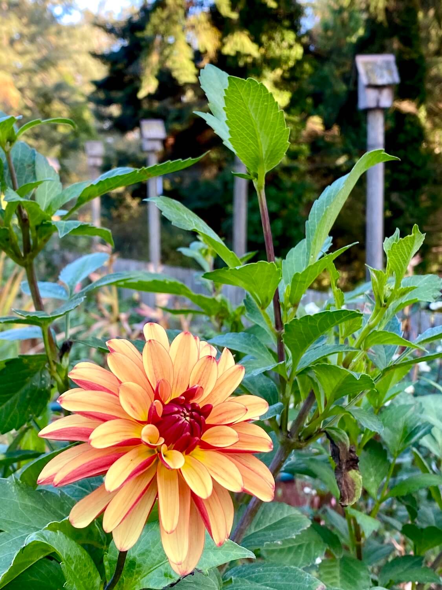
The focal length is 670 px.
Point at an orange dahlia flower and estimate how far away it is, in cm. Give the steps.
Position in the image: (161, 442)
Edge pixels: (112, 339), (218, 544)
Size in pixels = sqrt((218 - 112)**2 + (544 - 339)**2) = 231 px
True size ~ 11.9 cm
Distance from the camera = focal length * true size / size in pixels = 670 * 11.9 / 231 = 34.5 cm
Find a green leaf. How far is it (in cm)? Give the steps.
Position in the image: (128, 179)
Edge pixels: (58, 205), (204, 154)
Size in pixels = sqrt((204 - 58)**2 + (205 - 154)**2) = 155 px
True size ~ 9.5 cm
Distance from the camera = focal length * true size / size in pixels = 670 * 9.5 / 155 = 41.1 cm
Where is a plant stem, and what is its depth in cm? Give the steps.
Position in the image: (270, 259)
Edge pixels: (260, 185), (283, 360)
Size in pixels = sqrt((283 - 260)**2 + (360 - 185)**2) = 177 px
True size ~ 10.3 cm
Distance from the camera = focal length * true size / size in pixels = 670 * 10.3 / 177 = 39.0 cm
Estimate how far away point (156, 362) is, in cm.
35.3
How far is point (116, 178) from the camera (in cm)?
40.8
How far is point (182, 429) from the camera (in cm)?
34.6
